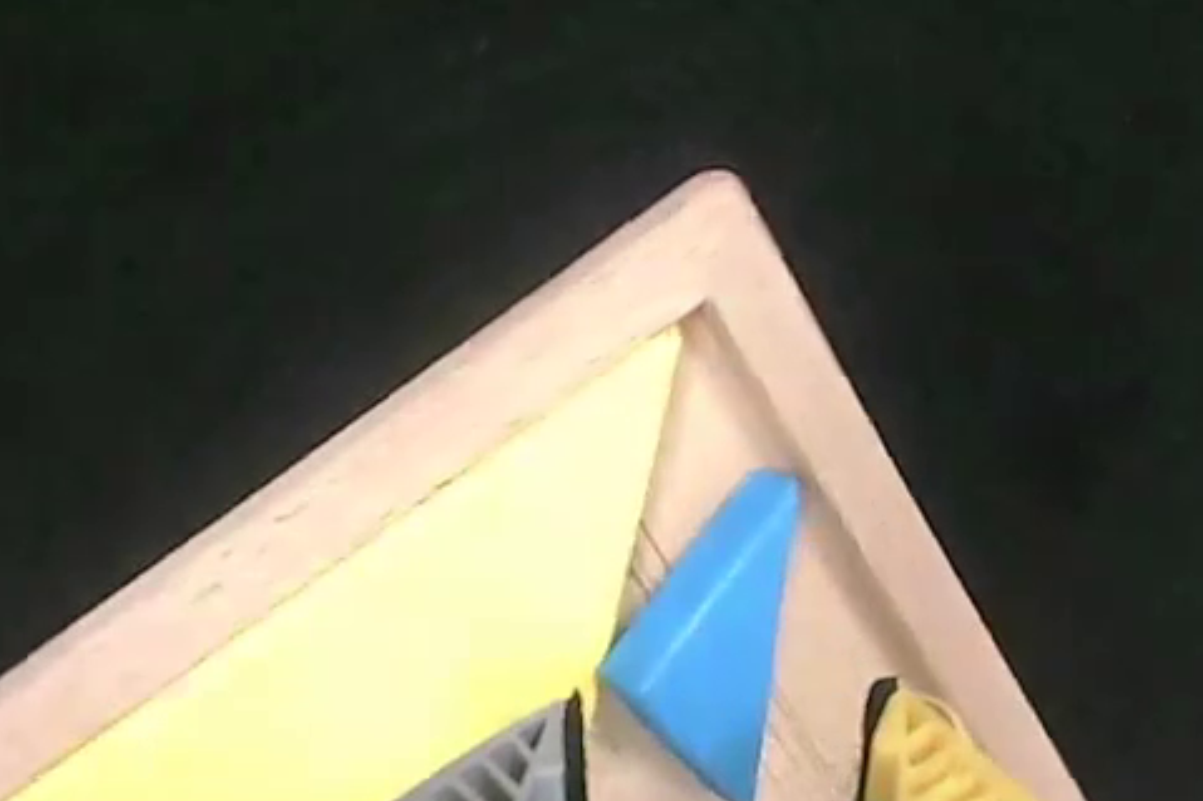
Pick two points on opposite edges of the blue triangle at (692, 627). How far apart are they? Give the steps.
Physical span ~ 1.9 cm
Opposite edges: (637, 619), (773, 641)
Apparent span = sqrt((773 - 637)**2 + (641 - 619)**2) = 138 px
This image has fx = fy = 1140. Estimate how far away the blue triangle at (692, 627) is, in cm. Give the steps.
Distance from the camera = focal length * physical span / apparent span = 1140 * 1.9 / 138 = 15.7 cm
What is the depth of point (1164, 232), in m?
0.16
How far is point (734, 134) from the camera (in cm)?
14.0
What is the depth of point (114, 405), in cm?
12.8
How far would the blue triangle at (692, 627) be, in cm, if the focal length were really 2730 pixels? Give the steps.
Distance from the camera = focal length * physical span / apparent span = 2730 * 1.9 / 138 = 37.6 cm
